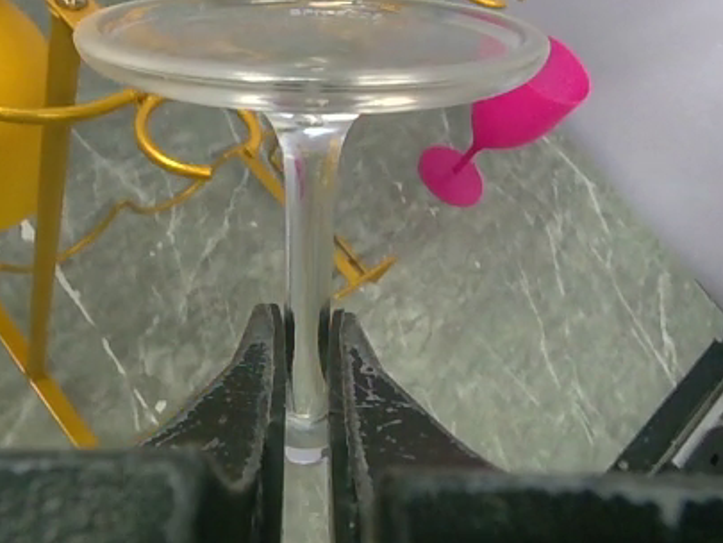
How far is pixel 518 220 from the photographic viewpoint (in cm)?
73.6

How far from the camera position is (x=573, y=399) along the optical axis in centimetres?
65.1

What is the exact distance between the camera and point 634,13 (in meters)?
0.78

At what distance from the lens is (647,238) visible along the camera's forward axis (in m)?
0.82

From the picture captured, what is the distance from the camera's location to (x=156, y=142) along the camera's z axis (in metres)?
0.59

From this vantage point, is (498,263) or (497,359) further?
(498,263)

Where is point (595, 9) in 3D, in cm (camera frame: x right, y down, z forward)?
(26.9, -30.2, 80.6)

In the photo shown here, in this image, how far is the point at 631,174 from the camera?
863 mm

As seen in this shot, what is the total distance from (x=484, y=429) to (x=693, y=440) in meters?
0.24

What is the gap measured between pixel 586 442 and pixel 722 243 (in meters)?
0.34

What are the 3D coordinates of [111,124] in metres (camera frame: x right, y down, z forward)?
(-0.212, -0.125, 0.578)

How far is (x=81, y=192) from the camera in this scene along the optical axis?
1.758 feet

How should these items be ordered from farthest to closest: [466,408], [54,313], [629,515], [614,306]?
[614,306] → [466,408] → [54,313] → [629,515]

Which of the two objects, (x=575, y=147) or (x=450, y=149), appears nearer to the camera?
(x=450, y=149)

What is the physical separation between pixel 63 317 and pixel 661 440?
0.54m

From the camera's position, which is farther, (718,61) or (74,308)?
(718,61)

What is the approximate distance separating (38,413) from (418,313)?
0.32 m

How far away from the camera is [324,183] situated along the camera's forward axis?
115 millimetres

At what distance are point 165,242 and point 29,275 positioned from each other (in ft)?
0.34

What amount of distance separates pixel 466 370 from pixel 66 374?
1.070ft

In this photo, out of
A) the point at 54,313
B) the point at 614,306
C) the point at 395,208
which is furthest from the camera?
the point at 614,306

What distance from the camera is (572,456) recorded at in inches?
24.37

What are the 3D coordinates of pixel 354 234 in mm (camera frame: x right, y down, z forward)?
(-7, -33, 632)
